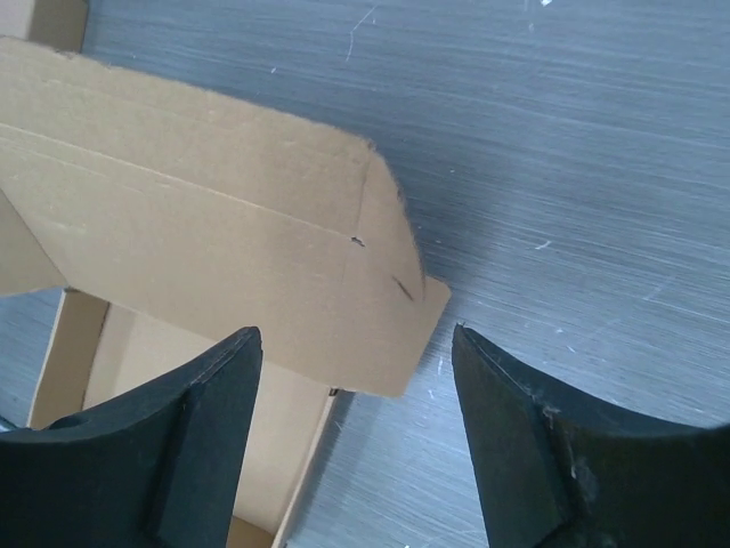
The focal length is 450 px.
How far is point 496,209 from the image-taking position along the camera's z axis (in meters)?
0.39

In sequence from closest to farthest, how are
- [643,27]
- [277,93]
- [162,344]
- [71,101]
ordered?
[71,101], [643,27], [277,93], [162,344]

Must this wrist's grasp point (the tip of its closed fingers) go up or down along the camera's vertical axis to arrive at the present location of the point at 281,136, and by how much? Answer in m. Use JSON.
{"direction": "up", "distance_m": 0.078}

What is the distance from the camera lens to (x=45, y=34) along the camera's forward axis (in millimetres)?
495

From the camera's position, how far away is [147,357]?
0.50 metres

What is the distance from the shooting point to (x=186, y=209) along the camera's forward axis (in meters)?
0.25

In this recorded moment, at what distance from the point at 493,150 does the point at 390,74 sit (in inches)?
4.80

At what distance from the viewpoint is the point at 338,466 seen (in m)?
0.43

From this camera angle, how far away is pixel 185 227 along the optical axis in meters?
0.27

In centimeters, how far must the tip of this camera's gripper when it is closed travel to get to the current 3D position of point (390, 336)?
13.7

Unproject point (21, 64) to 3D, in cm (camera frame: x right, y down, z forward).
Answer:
(-15.7, -9.9, 20.6)

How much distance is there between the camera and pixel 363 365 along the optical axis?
0.32 meters

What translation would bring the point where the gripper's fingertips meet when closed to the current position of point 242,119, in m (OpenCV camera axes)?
(-0.047, -0.086, 0.040)

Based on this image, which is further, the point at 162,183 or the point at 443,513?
the point at 443,513

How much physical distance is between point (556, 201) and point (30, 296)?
0.61 m

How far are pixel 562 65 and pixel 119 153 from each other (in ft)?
1.15

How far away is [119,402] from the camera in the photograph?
8.3 cm

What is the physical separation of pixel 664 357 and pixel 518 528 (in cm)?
33.3

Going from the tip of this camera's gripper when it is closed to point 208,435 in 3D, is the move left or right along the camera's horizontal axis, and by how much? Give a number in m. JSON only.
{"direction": "left", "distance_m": 0.031}

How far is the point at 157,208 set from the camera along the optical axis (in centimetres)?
25.8

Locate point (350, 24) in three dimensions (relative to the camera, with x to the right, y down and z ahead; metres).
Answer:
(-0.008, -0.248, 0.433)

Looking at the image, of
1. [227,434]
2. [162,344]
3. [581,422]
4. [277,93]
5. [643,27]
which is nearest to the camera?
[581,422]

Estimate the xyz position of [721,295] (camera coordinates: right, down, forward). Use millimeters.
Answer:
(277, 12, 339)

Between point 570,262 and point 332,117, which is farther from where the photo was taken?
point 332,117

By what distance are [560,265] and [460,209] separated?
0.10 m

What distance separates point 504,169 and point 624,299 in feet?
0.47

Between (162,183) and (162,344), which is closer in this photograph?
(162,183)
